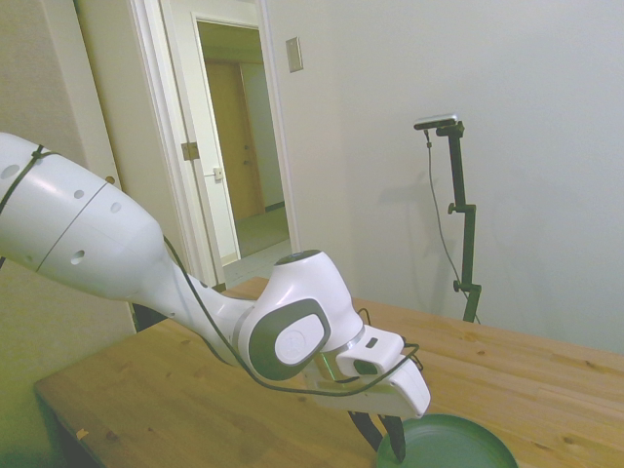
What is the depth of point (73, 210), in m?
0.345
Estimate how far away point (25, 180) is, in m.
0.331
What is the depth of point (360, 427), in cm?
58.9
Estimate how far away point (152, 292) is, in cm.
46.2
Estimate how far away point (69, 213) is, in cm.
34.3
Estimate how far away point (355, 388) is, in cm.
55.0
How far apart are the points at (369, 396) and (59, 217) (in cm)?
43.5
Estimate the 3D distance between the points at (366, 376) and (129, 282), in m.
0.316
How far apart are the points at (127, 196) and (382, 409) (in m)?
0.426
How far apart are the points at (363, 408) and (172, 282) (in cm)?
32.2
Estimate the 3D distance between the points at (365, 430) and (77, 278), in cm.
45.6
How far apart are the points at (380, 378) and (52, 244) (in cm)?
39.7
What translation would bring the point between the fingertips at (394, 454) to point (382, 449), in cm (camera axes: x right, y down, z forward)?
-1.6, -0.1, 1.1
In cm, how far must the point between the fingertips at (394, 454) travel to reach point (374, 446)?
3.2
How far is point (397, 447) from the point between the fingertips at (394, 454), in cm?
4.0
